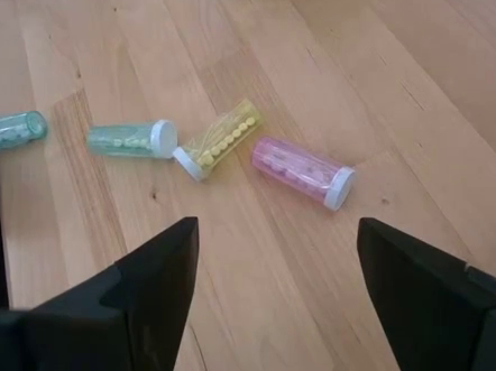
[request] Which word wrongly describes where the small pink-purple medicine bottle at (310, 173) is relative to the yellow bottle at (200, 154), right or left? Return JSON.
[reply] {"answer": "left"}
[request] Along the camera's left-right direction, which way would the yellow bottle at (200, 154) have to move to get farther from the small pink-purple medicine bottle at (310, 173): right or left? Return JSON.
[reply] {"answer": "left"}
